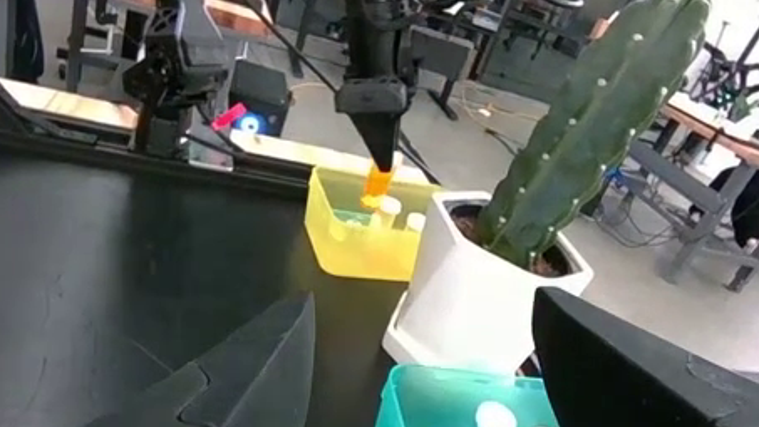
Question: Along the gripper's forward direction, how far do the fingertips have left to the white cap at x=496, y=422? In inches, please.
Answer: 7.7 inches

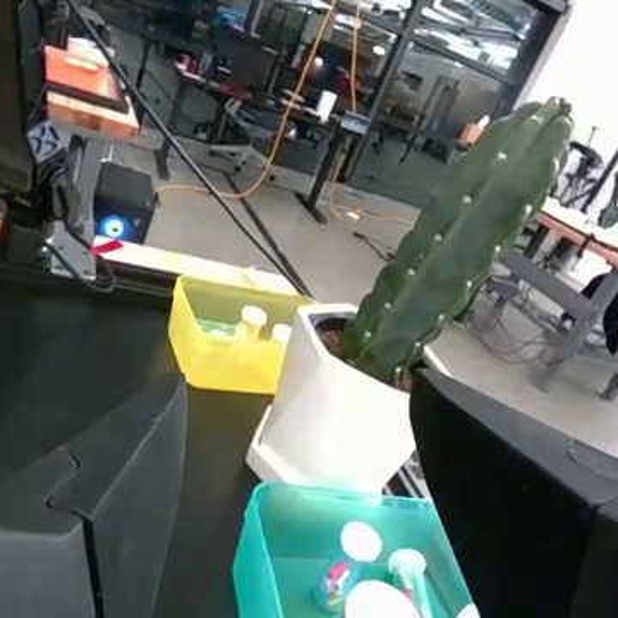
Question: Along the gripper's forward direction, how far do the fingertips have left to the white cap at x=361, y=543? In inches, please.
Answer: 7.4 inches

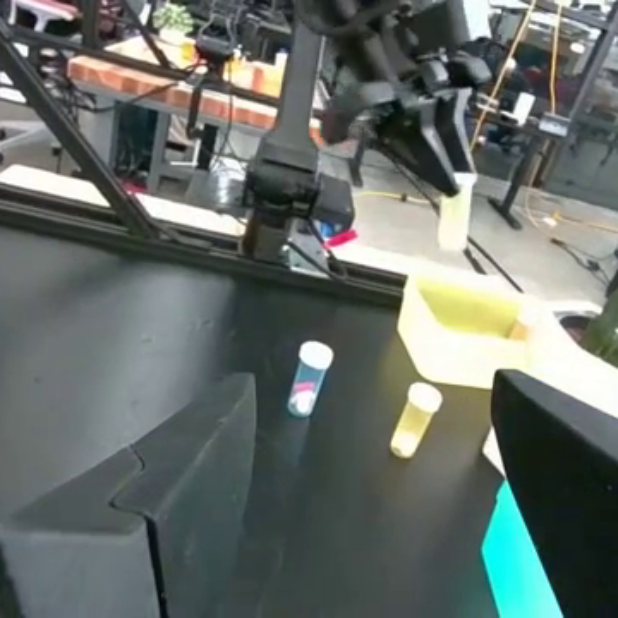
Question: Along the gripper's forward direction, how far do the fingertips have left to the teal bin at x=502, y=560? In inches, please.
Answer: 7.4 inches

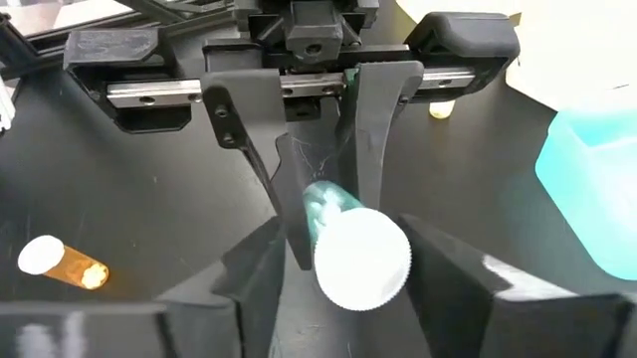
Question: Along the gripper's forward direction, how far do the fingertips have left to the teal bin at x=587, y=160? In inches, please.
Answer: 4.3 inches

